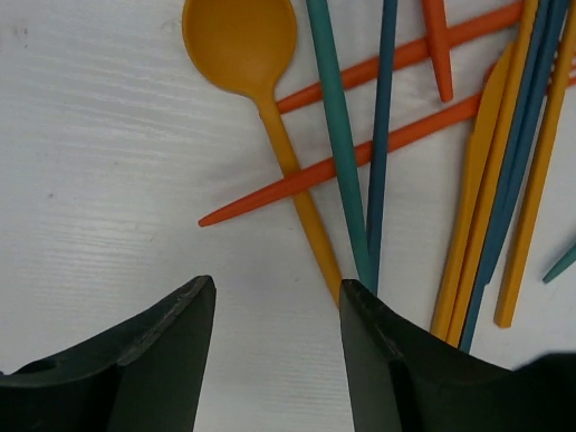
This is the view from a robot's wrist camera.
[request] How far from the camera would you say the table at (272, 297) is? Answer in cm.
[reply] 20.9
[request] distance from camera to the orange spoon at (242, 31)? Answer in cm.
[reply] 15.9
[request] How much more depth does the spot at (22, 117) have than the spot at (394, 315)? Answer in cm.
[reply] 6.7
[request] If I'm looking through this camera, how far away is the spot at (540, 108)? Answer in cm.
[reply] 18.5
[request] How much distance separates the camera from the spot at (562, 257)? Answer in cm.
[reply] 21.5
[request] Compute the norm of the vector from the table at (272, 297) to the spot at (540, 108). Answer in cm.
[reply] 14.5
